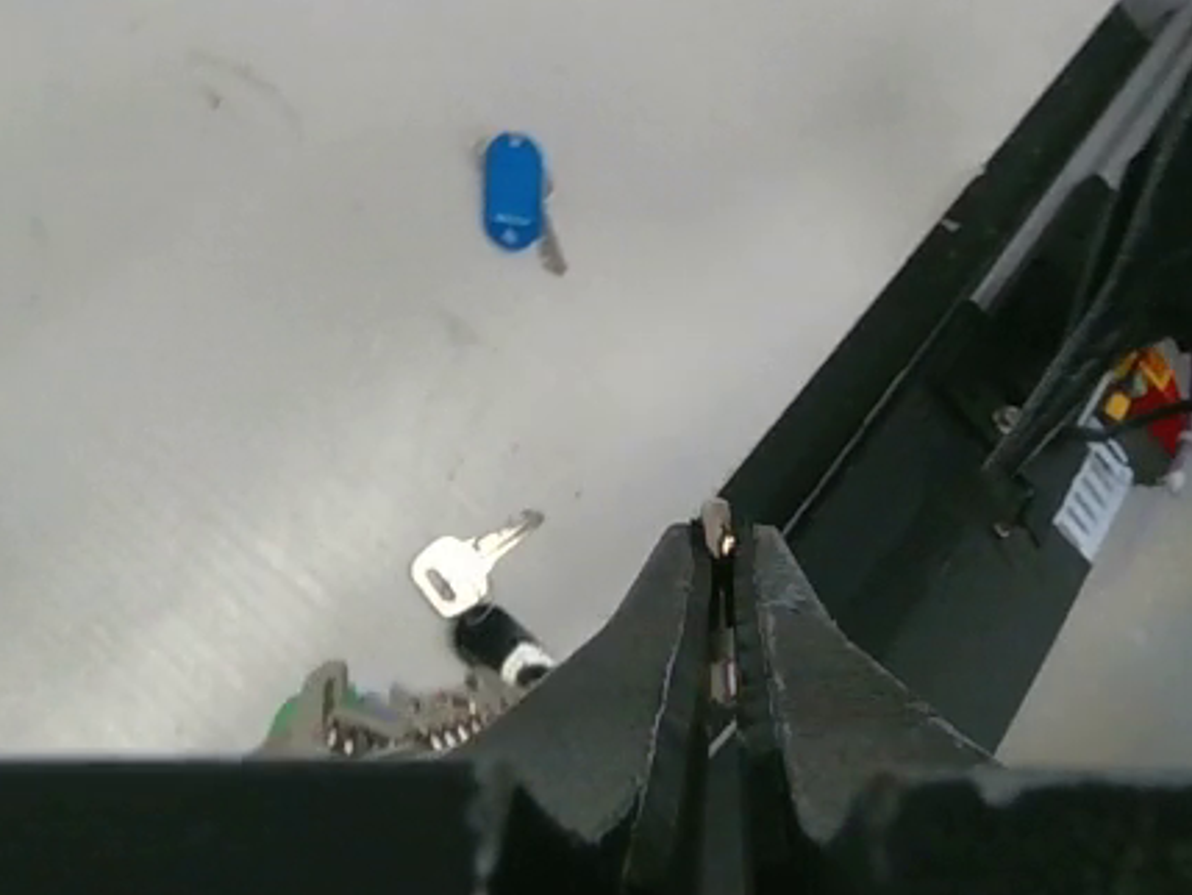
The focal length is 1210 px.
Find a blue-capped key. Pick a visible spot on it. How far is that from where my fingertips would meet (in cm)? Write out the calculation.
Where the fingertips would meet: at (733, 554), depth: about 14.9 cm
Blue-capped key: at (515, 190), depth: about 46.6 cm
Forward = object depth - fingertip depth = 46.6 - 14.9 = 31.7 cm
Right of the fingertips: about -8.7 cm
Down from the fingertips: about -10.1 cm
Straight-line distance = sqrt(forward^2 + right^2 + down^2) = sqrt(31.7^2 + (-8.7)^2 + (-10.1)^2) = 34.4 cm
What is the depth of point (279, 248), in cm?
41.7
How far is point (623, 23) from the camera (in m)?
0.53
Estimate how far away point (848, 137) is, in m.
0.58
